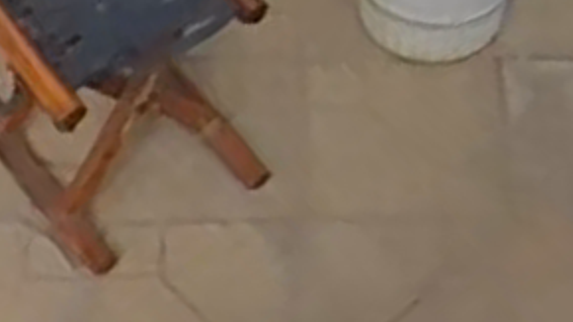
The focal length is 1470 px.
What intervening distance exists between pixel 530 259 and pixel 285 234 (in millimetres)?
287

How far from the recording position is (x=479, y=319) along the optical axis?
1626mm

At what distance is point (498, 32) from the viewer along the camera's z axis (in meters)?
1.864

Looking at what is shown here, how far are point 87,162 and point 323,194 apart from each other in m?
0.306

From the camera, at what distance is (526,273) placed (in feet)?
5.555

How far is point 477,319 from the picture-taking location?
162.8cm

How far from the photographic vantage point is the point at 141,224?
1.751m

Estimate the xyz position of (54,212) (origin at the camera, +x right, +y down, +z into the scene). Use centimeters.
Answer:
(-27.4, 6.1, 172.5)

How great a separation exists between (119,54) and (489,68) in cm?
53.1

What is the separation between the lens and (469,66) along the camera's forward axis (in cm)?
190.3

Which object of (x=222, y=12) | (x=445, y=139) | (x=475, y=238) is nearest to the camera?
(x=222, y=12)

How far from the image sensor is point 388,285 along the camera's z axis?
1680 millimetres

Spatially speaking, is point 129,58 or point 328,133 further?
point 328,133

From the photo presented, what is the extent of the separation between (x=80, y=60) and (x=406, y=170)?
0.493 meters

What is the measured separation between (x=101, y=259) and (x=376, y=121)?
423 mm

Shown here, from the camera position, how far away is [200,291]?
1.716m

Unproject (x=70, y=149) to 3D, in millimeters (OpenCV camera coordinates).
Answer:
(-262, -14, 1773)

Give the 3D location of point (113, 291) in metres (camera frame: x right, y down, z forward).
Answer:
(-0.202, 0.153, 1.710)

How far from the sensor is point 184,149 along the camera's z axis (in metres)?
1.813

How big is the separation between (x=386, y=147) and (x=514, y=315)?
1.154 ft

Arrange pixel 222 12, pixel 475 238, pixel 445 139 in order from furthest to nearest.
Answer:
1. pixel 445 139
2. pixel 475 238
3. pixel 222 12

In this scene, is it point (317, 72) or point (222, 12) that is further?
point (317, 72)
